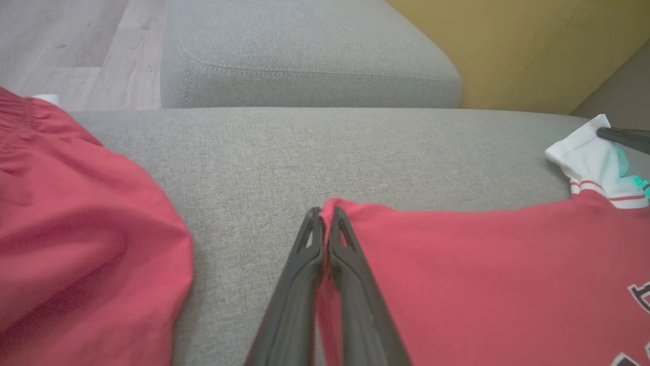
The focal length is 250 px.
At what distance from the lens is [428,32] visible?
2.134 feet

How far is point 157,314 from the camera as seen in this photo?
9.3cm

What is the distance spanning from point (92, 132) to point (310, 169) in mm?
162

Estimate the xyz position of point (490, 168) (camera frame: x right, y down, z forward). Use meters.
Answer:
(0.154, -0.014, 0.232)

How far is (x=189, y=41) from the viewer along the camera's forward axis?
357 mm

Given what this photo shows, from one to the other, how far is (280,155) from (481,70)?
1.801 ft

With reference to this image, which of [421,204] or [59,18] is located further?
[59,18]

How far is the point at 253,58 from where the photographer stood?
35.5cm

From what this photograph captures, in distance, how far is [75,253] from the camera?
87mm

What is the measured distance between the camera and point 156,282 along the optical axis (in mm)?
102

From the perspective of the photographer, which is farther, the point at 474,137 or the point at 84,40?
the point at 84,40

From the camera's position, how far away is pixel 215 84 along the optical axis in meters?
0.342

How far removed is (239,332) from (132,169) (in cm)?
9.7

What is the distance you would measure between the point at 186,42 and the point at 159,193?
33.1cm

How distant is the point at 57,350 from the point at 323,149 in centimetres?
17.8

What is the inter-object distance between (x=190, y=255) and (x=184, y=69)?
0.325 m

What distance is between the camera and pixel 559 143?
0.843 feet

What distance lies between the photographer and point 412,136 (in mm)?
248

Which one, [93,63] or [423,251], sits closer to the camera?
[423,251]

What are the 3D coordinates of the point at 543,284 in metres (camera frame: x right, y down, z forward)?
(0.127, 0.059, 0.139)

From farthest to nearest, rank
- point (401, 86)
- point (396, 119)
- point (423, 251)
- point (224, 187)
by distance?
1. point (401, 86)
2. point (396, 119)
3. point (224, 187)
4. point (423, 251)

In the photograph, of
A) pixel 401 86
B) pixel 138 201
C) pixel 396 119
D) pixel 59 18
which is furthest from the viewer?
pixel 59 18

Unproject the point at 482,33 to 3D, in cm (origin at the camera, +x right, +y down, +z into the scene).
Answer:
(33.0, -31.3, 52.2)
